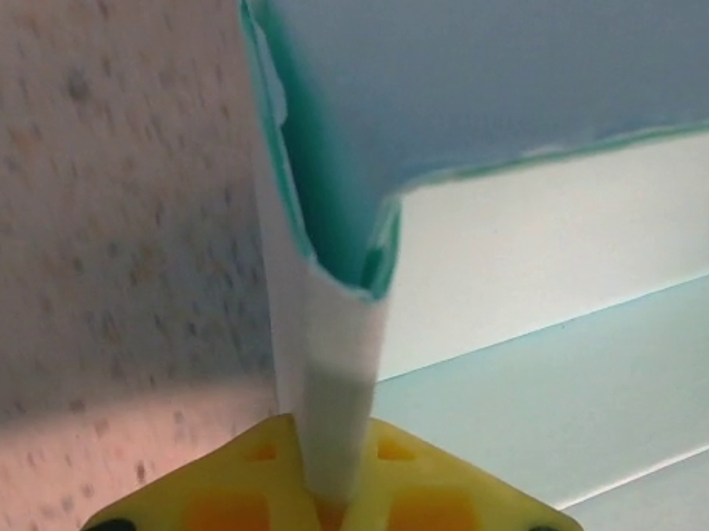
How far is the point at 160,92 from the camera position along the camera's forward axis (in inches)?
5.71

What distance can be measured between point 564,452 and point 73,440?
115 millimetres

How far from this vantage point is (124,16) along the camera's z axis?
0.467ft

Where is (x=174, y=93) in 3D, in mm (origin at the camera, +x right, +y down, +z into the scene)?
(-45, -43, 146)

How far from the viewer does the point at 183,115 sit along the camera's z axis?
0.15 metres

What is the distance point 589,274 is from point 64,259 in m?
0.12

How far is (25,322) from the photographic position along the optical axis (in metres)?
0.14

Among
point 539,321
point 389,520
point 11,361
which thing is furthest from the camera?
point 539,321

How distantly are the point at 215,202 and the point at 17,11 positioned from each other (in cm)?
6.4

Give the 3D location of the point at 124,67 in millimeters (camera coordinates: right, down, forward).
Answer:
(-56, -49, 142)

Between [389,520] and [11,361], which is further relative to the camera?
[11,361]

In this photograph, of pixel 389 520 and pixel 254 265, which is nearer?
pixel 389 520

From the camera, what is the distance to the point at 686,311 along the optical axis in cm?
16.6

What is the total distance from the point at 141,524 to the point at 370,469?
0.03 metres

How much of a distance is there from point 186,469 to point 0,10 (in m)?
0.12

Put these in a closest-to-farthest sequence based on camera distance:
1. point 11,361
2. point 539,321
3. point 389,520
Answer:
1. point 389,520
2. point 11,361
3. point 539,321

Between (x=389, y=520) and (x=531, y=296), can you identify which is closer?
(x=389, y=520)

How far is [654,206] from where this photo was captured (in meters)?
0.14

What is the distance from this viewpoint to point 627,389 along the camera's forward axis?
15.4 centimetres

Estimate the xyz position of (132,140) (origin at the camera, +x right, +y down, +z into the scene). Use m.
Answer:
(-0.054, -0.031, 0.143)

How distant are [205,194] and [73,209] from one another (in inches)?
1.22

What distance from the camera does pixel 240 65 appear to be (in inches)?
5.97

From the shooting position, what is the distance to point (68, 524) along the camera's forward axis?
0.450 ft
